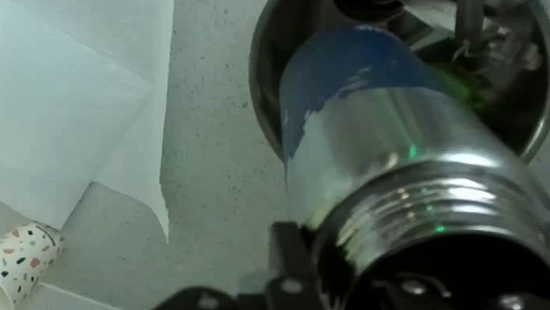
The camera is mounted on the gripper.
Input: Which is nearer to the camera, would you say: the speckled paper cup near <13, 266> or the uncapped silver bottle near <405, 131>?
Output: The uncapped silver bottle is nearer the lens.
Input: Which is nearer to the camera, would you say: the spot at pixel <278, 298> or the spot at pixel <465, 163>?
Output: The spot at pixel <278, 298> is nearer the lens.
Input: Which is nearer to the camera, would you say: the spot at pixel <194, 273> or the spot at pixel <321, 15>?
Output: The spot at pixel <321, 15> is nearer the lens.
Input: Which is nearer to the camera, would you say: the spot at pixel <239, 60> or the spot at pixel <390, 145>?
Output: The spot at pixel <390, 145> is nearer the lens.
